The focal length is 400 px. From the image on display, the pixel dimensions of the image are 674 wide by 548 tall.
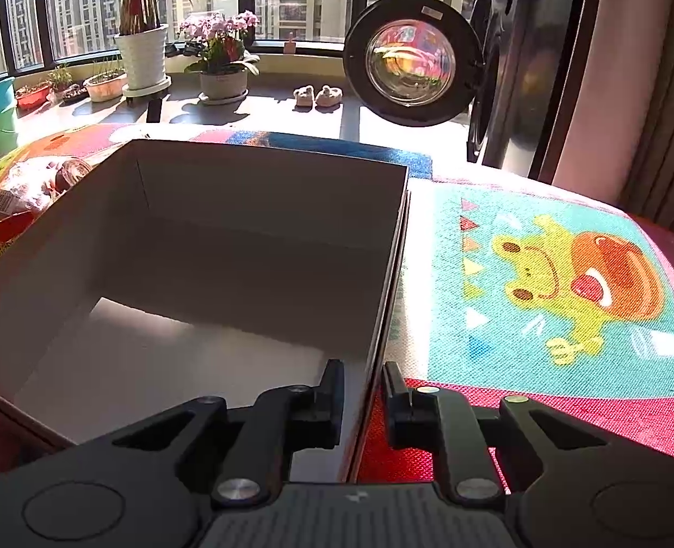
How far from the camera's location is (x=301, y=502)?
0.176 ft

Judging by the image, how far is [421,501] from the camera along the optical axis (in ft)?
0.175

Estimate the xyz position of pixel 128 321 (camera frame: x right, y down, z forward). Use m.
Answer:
(-0.120, 0.027, 0.210)

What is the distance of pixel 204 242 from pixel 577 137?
0.462 meters

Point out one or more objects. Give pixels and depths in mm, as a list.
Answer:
- white box [254, 254]: 247 mm

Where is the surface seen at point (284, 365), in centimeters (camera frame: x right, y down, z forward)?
(-2.6, 4.5, 19.4)

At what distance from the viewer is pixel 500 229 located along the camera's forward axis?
0.300 meters

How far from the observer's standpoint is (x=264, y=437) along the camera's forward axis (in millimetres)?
73

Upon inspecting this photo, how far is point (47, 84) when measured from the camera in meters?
2.408

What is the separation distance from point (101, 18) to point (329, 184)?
340.0 centimetres

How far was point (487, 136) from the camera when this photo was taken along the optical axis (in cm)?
92.6

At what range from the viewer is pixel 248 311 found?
218mm

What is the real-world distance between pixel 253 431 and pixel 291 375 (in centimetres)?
11.7

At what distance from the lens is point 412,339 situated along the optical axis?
0.739ft

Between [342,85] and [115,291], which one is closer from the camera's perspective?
[115,291]

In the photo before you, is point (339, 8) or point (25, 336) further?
point (339, 8)

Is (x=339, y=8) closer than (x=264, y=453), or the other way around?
(x=264, y=453)

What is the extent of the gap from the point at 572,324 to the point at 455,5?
2293 mm
